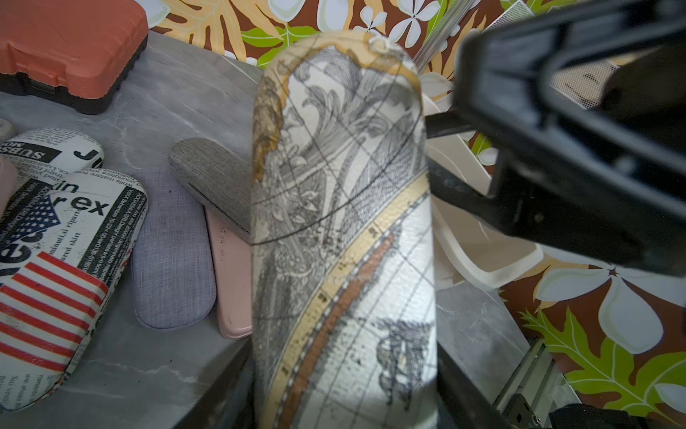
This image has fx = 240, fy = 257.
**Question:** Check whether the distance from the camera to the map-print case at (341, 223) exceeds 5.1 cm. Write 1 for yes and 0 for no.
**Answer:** 1

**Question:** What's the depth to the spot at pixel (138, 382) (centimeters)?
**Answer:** 18.8 cm.

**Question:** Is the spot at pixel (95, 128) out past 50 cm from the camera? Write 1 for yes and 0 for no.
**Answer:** 0

